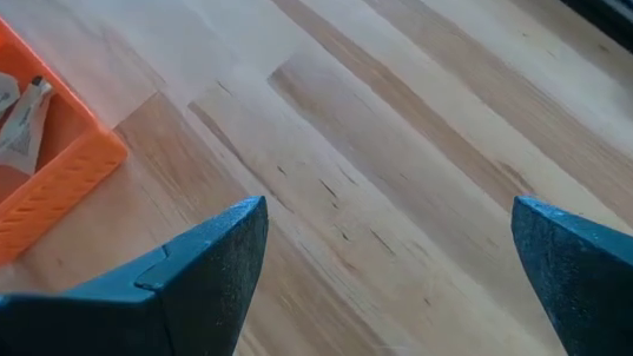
The sideways direction that takes the gripper away from the small square orange plastic bin at pixel (24, 202) is right.
In the image, the sideways direction away from the packet at pixel (13, 149) for the gripper is right.
